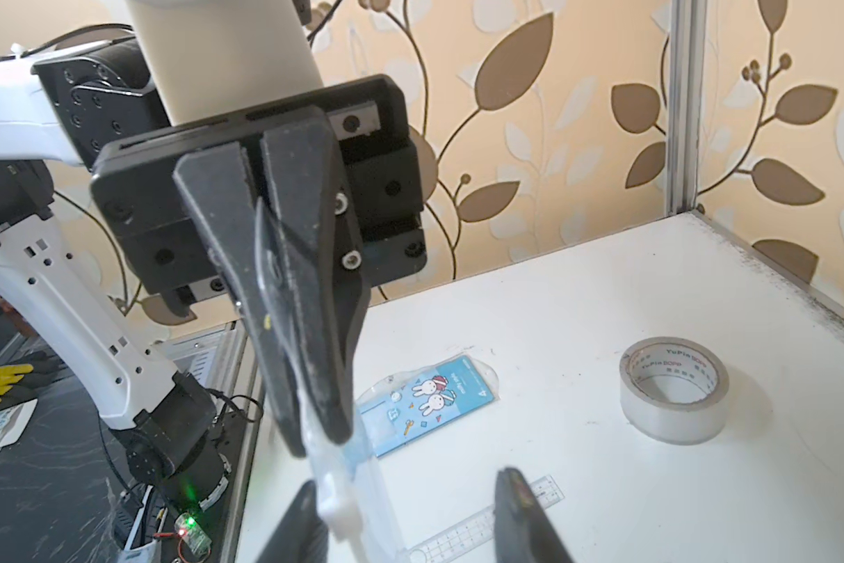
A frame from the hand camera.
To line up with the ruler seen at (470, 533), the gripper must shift right.
